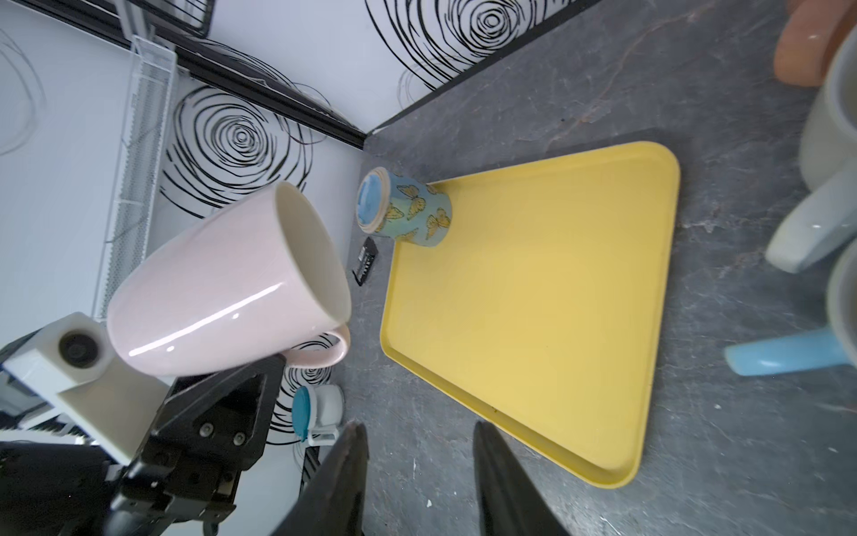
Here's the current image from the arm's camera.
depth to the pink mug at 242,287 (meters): 0.129
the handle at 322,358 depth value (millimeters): 198
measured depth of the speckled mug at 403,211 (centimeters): 38.6
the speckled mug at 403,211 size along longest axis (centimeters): 13.4
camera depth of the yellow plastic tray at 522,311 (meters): 0.327
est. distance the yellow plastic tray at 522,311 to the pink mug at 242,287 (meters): 0.276
